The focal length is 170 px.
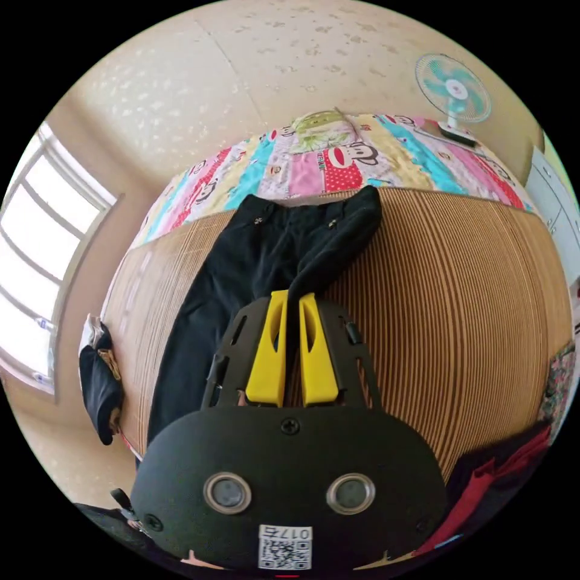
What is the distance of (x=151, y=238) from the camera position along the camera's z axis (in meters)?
0.668

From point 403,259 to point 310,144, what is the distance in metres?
0.606

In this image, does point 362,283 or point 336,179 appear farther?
point 336,179

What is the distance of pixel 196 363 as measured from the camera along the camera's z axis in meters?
0.292

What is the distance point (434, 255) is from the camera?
237mm

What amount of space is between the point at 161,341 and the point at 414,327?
57.5cm

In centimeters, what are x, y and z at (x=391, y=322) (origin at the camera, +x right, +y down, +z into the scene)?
(15.8, 4.2, 22.8)

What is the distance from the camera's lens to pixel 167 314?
0.403 m

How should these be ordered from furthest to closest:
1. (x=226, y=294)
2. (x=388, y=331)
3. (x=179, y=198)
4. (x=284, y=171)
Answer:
(x=179, y=198) > (x=284, y=171) > (x=226, y=294) > (x=388, y=331)

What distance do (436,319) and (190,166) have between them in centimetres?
161.8

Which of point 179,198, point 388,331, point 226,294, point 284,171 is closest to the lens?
point 388,331

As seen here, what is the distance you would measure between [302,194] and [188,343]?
1.508 feet

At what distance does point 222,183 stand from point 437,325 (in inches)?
32.64

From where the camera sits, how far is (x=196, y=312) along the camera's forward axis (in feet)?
1.119

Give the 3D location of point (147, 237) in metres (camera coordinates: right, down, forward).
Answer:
(-0.783, -0.325, 0.713)

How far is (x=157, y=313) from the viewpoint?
42.5 centimetres

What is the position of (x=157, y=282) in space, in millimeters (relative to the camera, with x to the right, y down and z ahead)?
(-459, -46, 487)

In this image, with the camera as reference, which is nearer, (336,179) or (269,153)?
(336,179)

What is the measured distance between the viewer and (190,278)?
412 mm

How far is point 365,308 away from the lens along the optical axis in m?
0.249

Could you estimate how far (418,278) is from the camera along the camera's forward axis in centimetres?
23.6

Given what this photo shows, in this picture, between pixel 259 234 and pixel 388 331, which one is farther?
pixel 259 234

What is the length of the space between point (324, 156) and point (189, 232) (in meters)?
0.543
